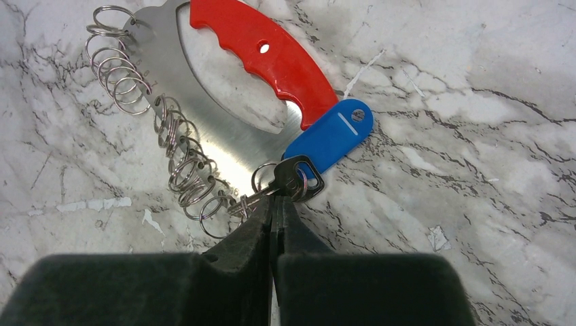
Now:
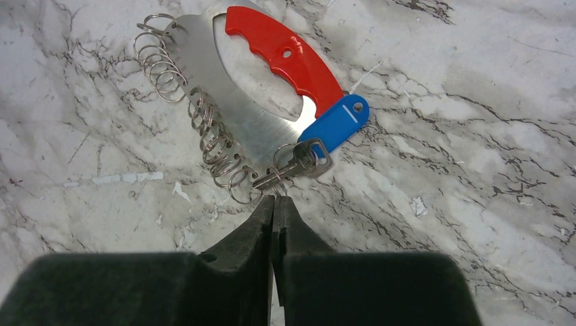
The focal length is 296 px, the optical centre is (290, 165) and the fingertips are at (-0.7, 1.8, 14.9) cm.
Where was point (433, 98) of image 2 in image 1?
[454, 95]
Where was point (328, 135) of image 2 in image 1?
[320, 150]
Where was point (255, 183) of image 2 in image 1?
[231, 209]
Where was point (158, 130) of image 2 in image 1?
[123, 147]
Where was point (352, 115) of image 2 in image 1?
[350, 126]
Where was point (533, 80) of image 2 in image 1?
out of view
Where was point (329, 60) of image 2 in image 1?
[317, 53]
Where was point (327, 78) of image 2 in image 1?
[314, 77]
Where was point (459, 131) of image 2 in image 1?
[491, 138]
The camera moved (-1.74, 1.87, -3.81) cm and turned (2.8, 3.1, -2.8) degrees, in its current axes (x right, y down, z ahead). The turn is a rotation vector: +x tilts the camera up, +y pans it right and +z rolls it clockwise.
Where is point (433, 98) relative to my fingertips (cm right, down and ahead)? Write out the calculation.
Same point in image 1: (454, 95)
Lens distortion: small
With the camera's turn undone = (454, 95) rotated by (-2.8, -3.1, 2.8) degrees = (435, 119)
Parallax in y = 119 - 98 = 21 px
Pixels from centre = 119 - 165 = -46 px
Depth = (focal length × move down - pixels from centre × move ahead) / parallax = (296 × 1.87 - (-46) × (-3.81)) / 21 = (553.52 - 175.26) / 21 = 378.26 / 21 = 18.0 cm
Right of the camera = (x - centre x) × depth / focal length = (433 - 290) × 18.0 / 296 = 8.7 cm
Down from the camera = (y - centre y) × depth / focal length = (98 - 165) × 18.0 / 296 = -4.1 cm
From the fingertips = (right, down, depth) - fingertips = (8.7, -4.1, 18.0) - (-0.7, 1.8, 14.9) = (9.4, -5.9, 3.1) cm
Is that point where the fingertips would close? no
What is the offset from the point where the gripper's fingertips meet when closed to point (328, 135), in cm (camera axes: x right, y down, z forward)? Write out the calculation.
Same point in image 1: (320, 150)
Lens distortion: small
With the camera's turn undone = (320, 150) rotated by (-2.8, -3.1, 2.8) degrees = (304, 166)
Parallax in y = 166 - 135 = 31 px
Pixels from centre = 166 - 165 = 1 px
Depth = (focal length × move down - pixels from centre × move ahead) / parallax = (296 × 1.87 - 1 × (-3.81)) / 31 = (553.52 - (-3.81)) / 31 = 557.33 / 31 = 18.0 cm
Right of the camera = (x - centre x) × depth / focal length = (328 - 290) × 18.0 / 296 = 2.3 cm
Down from the camera = (y - centre y) × depth / focal length = (135 - 165) × 18.0 / 296 = -1.8 cm
From the fingertips = (right, down, depth) - fingertips = (2.3, -1.8, 18.0) - (-0.7, 1.8, 14.9) = (3.0, -3.6, 3.1) cm
Is that point where the fingertips would close? no
